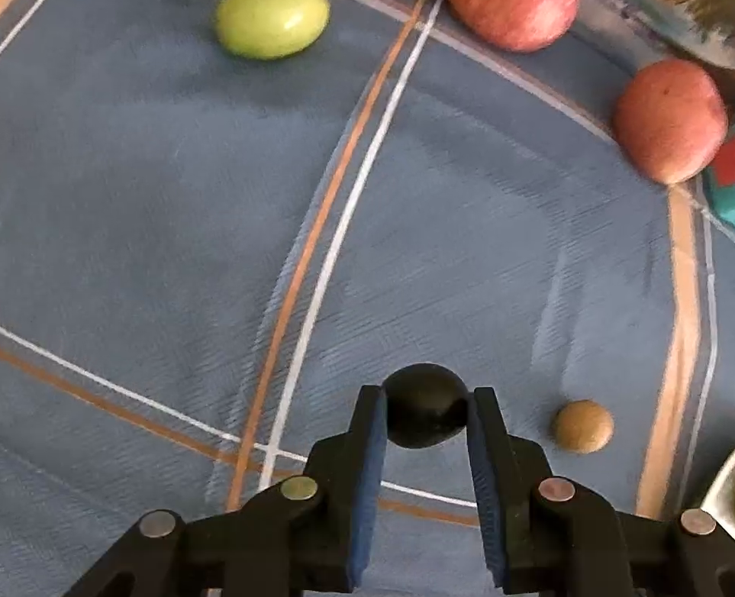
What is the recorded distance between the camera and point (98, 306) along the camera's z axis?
152 millimetres

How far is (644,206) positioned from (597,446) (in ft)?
0.50

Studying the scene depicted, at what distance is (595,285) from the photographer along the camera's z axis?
216mm

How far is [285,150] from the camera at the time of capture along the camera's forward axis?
18.5cm

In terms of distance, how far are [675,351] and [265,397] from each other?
8.64 inches

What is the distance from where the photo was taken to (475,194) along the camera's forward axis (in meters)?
0.21

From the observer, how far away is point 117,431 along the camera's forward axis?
0.477ft

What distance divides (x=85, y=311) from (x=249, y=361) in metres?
0.07

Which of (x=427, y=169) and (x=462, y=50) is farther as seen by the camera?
(x=462, y=50)

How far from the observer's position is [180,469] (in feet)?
0.49

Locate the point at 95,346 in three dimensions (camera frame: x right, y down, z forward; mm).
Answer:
(-99, 18, 149)

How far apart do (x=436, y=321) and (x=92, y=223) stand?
143 mm

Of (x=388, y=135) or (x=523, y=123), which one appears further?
(x=523, y=123)

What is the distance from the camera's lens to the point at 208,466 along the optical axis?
0.502ft

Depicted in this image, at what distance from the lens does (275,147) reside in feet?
0.60

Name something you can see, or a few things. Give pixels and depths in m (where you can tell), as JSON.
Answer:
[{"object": "blue checked cloth", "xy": [70, 197], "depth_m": 0.154}, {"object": "small brown fruit", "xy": [583, 426], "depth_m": 0.183}, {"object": "metal plate", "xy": [730, 483]}, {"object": "small dark round fruit", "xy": [425, 404], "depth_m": 0.119}]

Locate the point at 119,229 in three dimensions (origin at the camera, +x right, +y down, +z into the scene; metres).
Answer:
(-0.095, -0.025, 0.159)

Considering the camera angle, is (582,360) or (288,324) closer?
(288,324)
